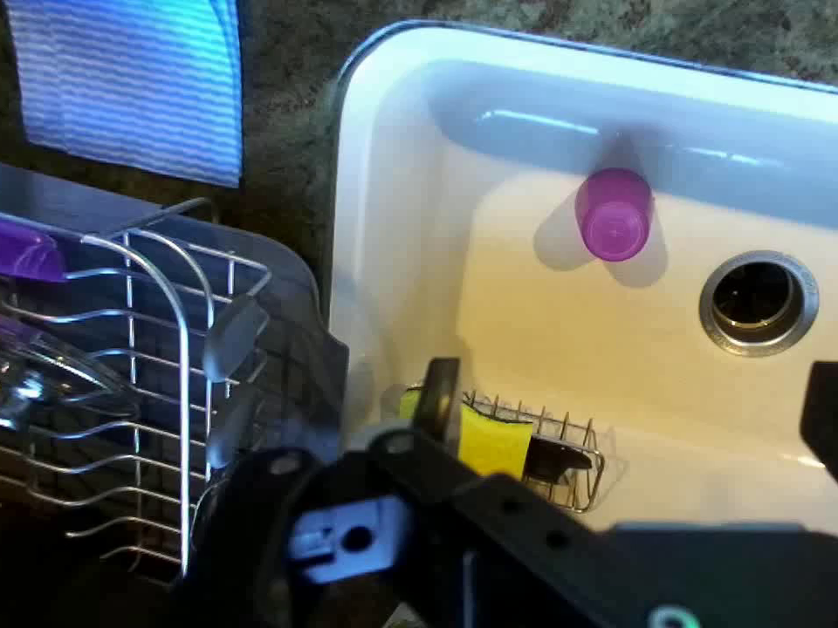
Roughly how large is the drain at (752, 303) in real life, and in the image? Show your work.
True span ≈ 11.1 cm
Opposite edges: (700, 303), (817, 303)
Span in the image = 817 − 700 = 117 px
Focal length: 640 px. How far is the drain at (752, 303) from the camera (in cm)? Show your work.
Depth = focal length × true span ÷ span in the image = 640 × 11.1 ÷ 117 = 60.7 cm
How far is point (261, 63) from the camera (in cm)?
40.6
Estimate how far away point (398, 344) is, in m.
0.619
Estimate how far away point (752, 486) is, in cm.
71.7
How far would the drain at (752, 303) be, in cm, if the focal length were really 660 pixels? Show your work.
Depth = focal length × true span ÷ span in the image = 660 × 11.1 ÷ 117 = 62.6 cm
